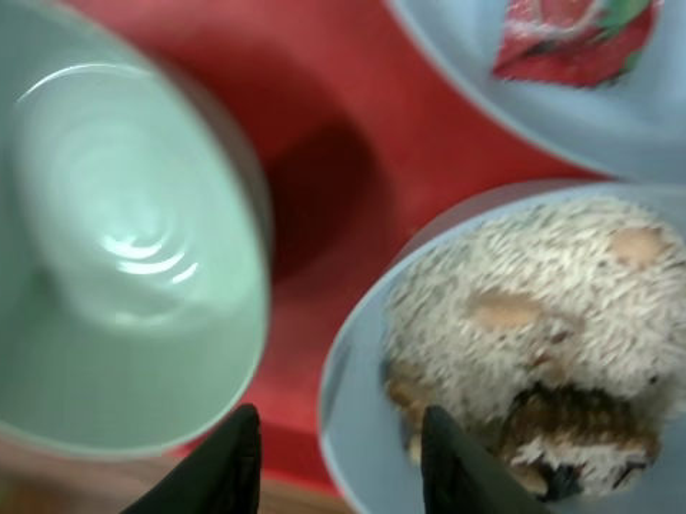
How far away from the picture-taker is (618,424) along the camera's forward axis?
0.436 ft

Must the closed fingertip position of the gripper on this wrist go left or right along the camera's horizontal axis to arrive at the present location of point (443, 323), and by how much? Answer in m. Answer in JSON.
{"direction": "right", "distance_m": 0.031}

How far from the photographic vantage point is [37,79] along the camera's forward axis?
0.410 feet

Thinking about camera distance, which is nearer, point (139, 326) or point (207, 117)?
point (207, 117)

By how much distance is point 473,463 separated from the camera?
0.221 ft

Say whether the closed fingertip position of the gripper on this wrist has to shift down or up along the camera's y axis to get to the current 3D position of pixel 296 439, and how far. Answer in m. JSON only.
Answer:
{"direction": "down", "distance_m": 0.036}

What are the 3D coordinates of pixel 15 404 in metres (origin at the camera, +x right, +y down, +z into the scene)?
(-0.098, 0.044, 0.137)

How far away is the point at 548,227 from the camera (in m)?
0.125

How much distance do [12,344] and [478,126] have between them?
156mm

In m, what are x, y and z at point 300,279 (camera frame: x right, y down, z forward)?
(-0.014, 0.007, 0.153)

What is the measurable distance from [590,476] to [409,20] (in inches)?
5.44

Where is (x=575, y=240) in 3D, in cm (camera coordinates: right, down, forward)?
(6.3, -0.4, 12.6)

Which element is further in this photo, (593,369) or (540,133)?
(593,369)

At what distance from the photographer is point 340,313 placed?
15.6 centimetres

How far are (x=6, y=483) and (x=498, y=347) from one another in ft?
0.811

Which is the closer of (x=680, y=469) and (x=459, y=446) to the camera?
(x=459, y=446)

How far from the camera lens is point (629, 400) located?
0.135m

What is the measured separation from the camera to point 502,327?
0.137 m

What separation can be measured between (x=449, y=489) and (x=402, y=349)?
0.075 metres

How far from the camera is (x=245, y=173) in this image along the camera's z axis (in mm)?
108

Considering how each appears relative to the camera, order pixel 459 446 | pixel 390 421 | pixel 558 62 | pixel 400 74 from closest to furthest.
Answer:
pixel 459 446 → pixel 558 62 → pixel 400 74 → pixel 390 421

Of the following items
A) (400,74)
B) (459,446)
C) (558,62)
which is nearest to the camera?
(459,446)

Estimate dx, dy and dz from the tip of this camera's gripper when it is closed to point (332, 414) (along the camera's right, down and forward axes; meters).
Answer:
(-0.002, 0.007, 0.026)

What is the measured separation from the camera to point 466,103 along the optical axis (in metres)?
0.124

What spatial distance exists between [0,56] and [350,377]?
12.1 centimetres

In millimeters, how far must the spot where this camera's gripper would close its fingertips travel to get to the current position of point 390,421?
56

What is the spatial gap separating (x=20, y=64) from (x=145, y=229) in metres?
0.055
